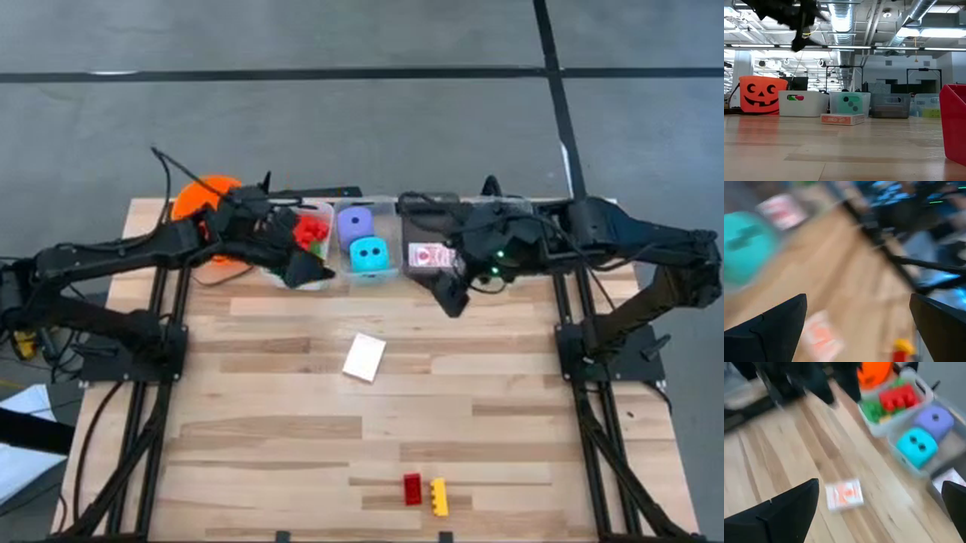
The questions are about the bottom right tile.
Which way is the purple die seen at 935,418 from the fingertips, left or right, and how far? Answer: right 166 mm
How far in front of the end effector tip, along its axis, is the card seen at 845,493? Answer: ~287 mm
How far is the card seen at 845,493 laterally from where the fingertips are? Answer: left 63 mm
What is the distance that the fingertips are from the teal die seen at 918,448? Answer: ~317 mm
tcp to the purple die seen at 935,418 along the approach axis, how far Answer: ~344 mm
